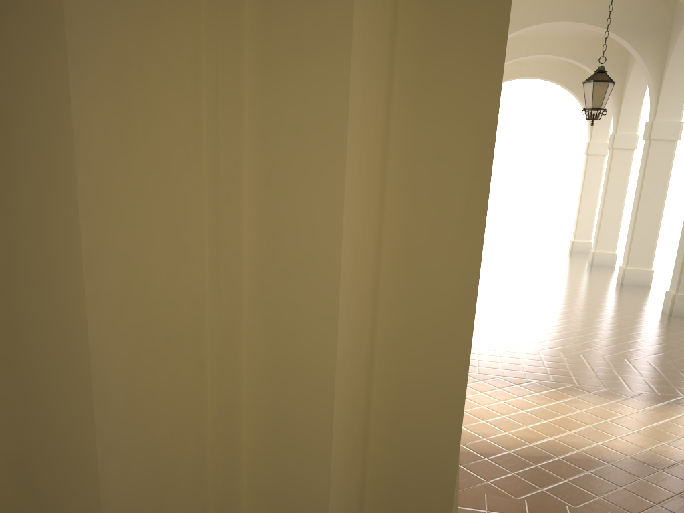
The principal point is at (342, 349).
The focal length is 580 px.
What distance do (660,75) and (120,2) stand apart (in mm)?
16113

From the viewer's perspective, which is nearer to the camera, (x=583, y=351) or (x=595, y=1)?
(x=583, y=351)

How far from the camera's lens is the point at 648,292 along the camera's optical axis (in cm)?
1410

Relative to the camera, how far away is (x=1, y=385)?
1205 mm

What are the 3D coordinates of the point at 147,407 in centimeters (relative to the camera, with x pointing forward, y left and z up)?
(139, 46, -14)

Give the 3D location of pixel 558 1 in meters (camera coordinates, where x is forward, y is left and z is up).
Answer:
(13.87, -5.14, 8.25)

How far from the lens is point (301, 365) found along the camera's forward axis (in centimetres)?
189

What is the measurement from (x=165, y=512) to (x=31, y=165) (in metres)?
0.91

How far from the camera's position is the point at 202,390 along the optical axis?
5.56ft

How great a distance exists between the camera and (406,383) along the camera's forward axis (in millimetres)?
2880

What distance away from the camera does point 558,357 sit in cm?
831

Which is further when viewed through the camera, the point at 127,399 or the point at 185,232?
the point at 185,232

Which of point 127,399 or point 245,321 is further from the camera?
point 245,321

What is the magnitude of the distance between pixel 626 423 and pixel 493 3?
15.9 feet

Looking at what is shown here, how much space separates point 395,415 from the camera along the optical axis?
2.94 meters

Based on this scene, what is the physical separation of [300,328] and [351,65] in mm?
773

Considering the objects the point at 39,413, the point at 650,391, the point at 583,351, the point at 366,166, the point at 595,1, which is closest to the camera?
the point at 39,413

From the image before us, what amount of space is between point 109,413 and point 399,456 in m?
1.97

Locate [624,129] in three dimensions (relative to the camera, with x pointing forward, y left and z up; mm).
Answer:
(17636, -8529, 6650)

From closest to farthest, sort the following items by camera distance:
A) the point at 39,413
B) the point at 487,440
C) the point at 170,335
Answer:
1. the point at 39,413
2. the point at 170,335
3. the point at 487,440

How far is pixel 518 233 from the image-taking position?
30190 millimetres

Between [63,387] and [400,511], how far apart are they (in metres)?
2.23

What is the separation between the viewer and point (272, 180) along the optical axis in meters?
1.75
